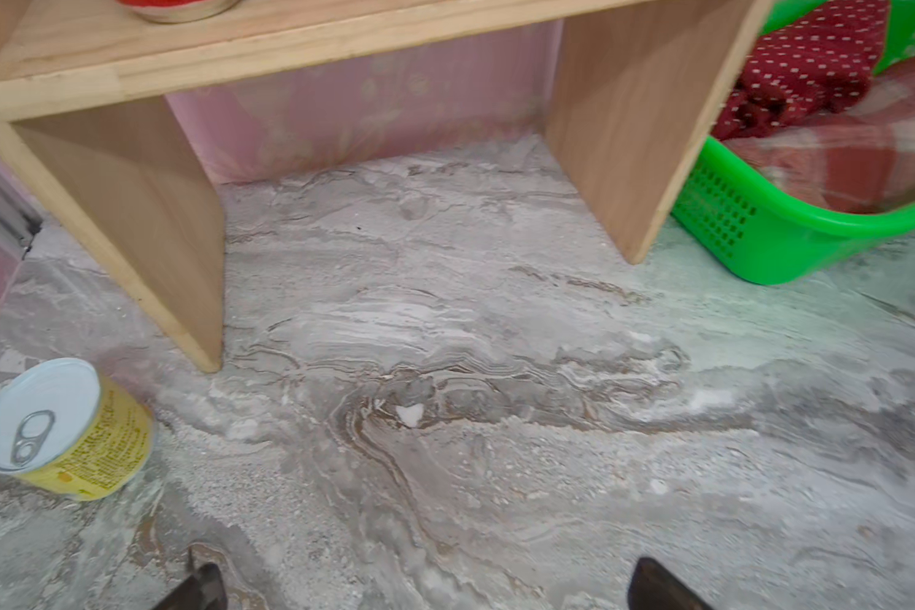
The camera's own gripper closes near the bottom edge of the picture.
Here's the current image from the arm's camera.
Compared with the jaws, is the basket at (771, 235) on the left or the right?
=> right
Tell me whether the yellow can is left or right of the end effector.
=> left
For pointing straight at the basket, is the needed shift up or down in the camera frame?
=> up
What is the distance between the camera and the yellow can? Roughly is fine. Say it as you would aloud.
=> ten inches
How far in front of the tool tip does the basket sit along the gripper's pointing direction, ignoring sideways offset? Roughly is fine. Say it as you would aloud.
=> ten inches
